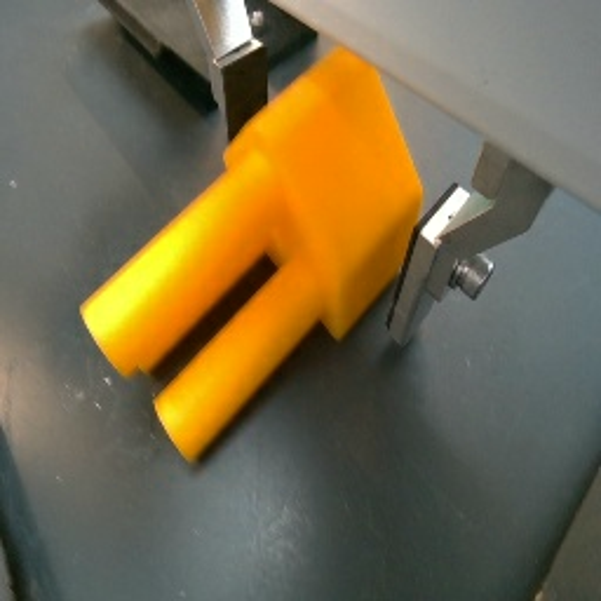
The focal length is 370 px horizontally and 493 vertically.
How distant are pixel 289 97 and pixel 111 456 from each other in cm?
10.6

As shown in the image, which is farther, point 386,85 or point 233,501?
point 386,85

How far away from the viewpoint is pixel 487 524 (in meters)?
0.113

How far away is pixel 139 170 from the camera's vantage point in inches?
7.32

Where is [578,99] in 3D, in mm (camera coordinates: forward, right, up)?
(64, 50, 27)

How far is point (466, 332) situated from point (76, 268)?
0.540 feet

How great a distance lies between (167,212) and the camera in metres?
0.173

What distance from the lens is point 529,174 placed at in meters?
0.103

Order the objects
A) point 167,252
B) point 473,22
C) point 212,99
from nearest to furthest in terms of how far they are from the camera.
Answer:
point 473,22
point 167,252
point 212,99

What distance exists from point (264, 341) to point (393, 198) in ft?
0.178

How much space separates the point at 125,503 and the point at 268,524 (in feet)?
0.155

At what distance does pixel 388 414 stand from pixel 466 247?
0.051 meters

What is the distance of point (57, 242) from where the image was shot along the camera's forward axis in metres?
0.167

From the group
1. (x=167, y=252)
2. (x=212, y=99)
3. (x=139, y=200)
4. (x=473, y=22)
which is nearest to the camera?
(x=473, y=22)

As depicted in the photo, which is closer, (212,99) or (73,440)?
(73,440)

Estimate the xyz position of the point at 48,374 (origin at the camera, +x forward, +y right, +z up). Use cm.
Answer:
(13.9, -9.4, -2.1)

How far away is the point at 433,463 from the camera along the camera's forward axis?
12.1 centimetres

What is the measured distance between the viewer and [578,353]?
5.34 inches

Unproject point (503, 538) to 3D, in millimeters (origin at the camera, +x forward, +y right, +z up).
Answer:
(111, 64, -54)

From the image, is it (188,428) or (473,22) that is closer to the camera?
(473,22)

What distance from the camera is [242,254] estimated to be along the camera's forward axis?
110 millimetres

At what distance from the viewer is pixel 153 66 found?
0.740 feet

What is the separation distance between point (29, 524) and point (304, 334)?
0.100m
